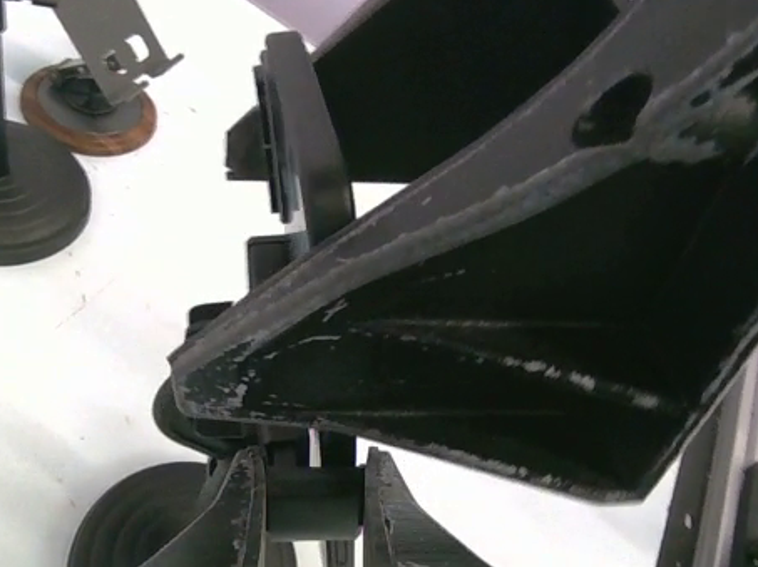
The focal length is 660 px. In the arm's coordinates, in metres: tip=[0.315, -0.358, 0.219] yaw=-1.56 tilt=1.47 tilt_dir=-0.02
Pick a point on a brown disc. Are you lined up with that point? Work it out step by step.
Brown disc: at (126, 131)
Going straight down, the gripper lands at: (322, 449)
Gap right in the image ≈ -0.084 m
Gap up in the image ≈ 0.331 m
Image right, in the arm's axes = (cos(yaw), sin(yaw)) = (cos(-1.56), sin(-1.56)) = (0.011, -1.000)
Image up, in the arm's axes = (-sin(yaw), cos(yaw)) = (1.000, 0.011)
Move = gap right · image right + gap up · image up = -0.084 · (0.011, -1.000) + 0.331 · (1.000, 0.011) = (0.330, 0.088) m
Goal = tip + move = (0.315, -0.358) + (0.330, 0.088) = (0.645, -0.270) m
Length of the move = √(0.330² + 0.088²) = 0.342 m
Lined up (within 0.02 m)? 0.342 ≥ 0.02, so no
